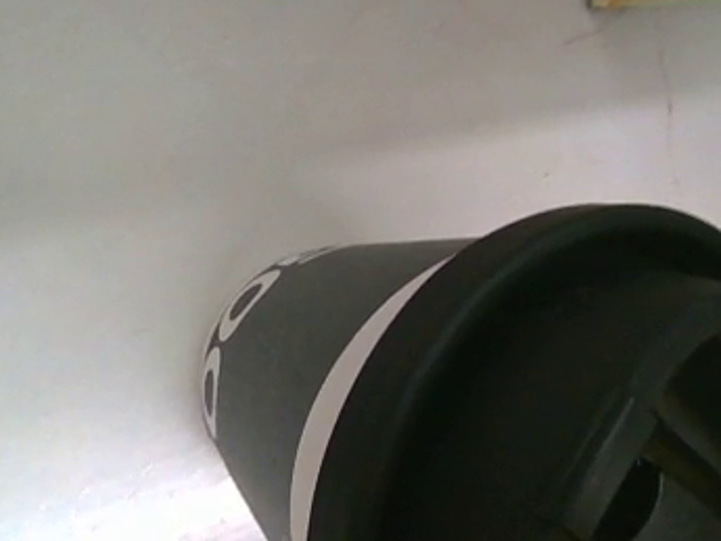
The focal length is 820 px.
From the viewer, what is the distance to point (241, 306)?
18.6 centimetres

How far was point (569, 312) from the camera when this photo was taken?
96 millimetres

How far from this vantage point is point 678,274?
0.104 meters

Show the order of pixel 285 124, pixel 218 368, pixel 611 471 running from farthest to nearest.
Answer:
pixel 285 124 → pixel 218 368 → pixel 611 471

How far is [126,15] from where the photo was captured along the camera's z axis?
0.184 m

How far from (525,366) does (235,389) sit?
3.10 inches

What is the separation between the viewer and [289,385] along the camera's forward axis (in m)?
0.124

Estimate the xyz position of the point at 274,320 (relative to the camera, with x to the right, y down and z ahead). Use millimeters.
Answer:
(-16, 9, 152)

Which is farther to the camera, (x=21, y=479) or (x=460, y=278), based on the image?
(x=21, y=479)

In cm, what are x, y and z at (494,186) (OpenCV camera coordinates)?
(3.7, -2.3, 22.9)

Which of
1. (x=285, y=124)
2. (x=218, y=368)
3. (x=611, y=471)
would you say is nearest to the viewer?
(x=611, y=471)

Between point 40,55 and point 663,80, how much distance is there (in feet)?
0.580

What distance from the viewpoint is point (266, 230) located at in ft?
0.661

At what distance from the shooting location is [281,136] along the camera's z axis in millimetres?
201

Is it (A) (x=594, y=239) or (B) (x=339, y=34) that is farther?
(B) (x=339, y=34)

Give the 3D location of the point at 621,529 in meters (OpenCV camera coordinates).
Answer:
(0.033, 0.033, 0.100)

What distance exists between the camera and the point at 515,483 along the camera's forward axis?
0.085 meters

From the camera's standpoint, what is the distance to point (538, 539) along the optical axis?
81 mm

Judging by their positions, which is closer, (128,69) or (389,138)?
(128,69)

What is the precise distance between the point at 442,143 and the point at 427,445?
14.0 centimetres

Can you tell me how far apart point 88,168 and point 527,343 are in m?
0.122

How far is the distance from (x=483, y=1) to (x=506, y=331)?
14.9cm

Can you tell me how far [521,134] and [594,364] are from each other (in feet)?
0.499
